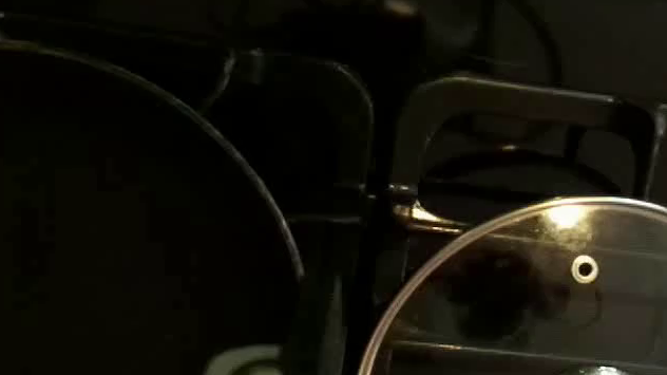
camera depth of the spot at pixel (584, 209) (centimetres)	30
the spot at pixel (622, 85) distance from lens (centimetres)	36
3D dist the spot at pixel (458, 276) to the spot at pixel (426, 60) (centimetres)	11
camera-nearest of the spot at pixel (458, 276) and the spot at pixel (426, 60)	spot at pixel (458, 276)
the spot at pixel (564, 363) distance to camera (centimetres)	31
